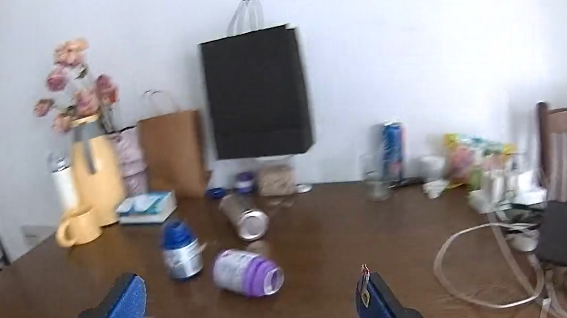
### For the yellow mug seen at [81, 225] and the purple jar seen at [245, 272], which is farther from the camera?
the yellow mug

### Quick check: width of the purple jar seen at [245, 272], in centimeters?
6.5 centimeters

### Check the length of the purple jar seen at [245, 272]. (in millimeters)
108 millimeters

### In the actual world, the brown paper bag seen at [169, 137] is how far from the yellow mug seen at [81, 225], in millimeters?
374 millimeters

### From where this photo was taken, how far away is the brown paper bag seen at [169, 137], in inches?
37.5 inches

